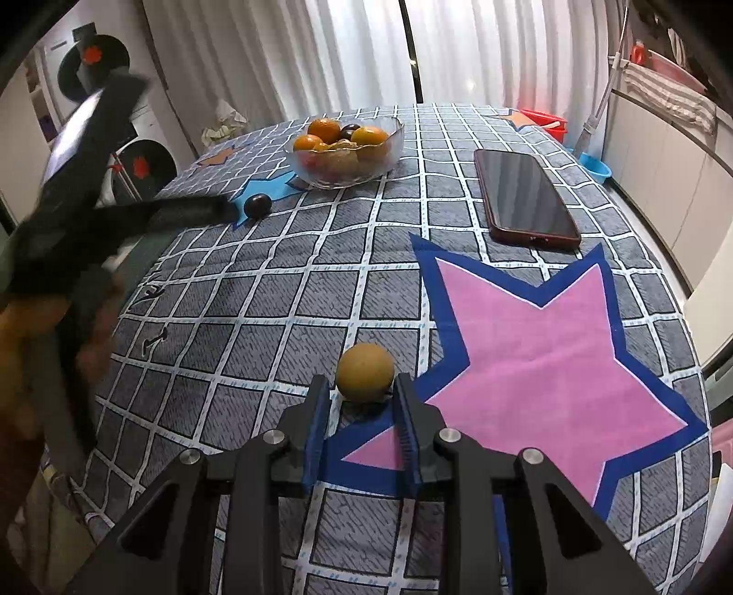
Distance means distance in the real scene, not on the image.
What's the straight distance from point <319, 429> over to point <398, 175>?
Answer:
25.1 centimeters
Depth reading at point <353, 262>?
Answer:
18.7 centimeters
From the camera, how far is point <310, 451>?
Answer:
7.2 centimeters
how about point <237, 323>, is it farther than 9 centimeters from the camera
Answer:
yes
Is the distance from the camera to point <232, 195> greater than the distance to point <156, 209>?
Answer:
yes
